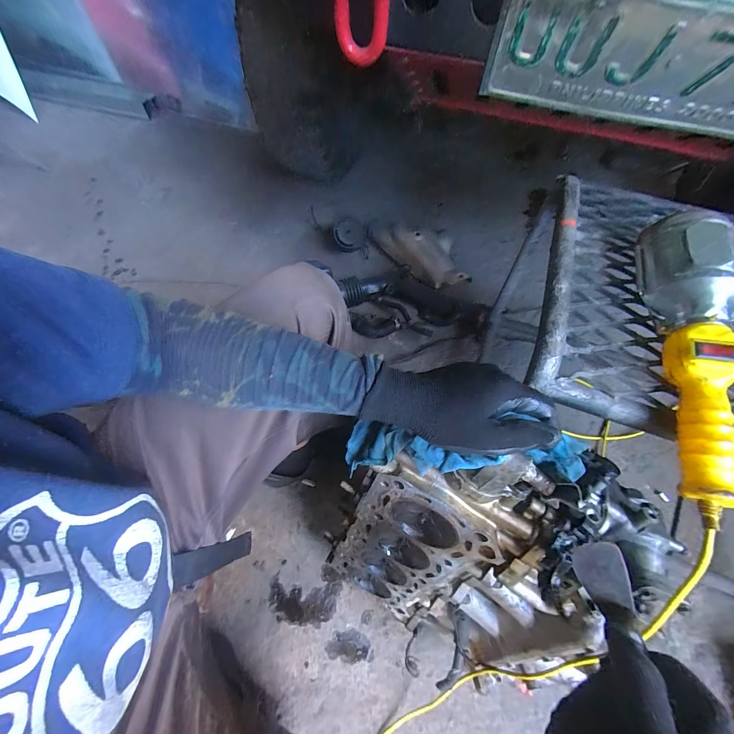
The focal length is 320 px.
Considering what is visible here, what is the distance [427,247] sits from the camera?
1.02 metres

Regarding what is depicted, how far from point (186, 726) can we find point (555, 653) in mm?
383

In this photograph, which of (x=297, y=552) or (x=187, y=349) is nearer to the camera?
(x=187, y=349)

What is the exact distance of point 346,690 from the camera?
0.56 m

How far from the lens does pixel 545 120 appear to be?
0.62 m

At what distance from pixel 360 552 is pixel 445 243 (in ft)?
3.14

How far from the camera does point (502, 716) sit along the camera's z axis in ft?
1.78

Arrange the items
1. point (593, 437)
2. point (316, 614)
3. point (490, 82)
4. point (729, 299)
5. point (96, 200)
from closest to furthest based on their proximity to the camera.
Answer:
1. point (729, 299)
2. point (490, 82)
3. point (316, 614)
4. point (593, 437)
5. point (96, 200)

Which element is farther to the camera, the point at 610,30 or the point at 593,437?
the point at 593,437

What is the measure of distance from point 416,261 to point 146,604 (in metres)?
1.00

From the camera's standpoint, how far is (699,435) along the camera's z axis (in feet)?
0.87

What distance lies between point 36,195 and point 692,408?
93.22 inches

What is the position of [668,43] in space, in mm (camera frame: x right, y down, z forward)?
(309, -332, 327)

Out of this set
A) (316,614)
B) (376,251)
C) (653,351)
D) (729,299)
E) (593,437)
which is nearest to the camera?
(729,299)

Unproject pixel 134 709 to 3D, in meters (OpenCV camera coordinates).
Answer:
(-0.215, 0.316, 0.294)

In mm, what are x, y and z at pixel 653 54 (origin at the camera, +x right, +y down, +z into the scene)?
(307, -335, 342)

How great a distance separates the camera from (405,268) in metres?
1.04

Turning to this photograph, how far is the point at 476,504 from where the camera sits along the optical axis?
0.32 meters

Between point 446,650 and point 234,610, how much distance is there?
398mm

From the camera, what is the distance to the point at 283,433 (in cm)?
39.7

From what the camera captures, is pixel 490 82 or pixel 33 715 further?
pixel 490 82

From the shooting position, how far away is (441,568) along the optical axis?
0.39 meters

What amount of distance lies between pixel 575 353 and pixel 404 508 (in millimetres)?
246
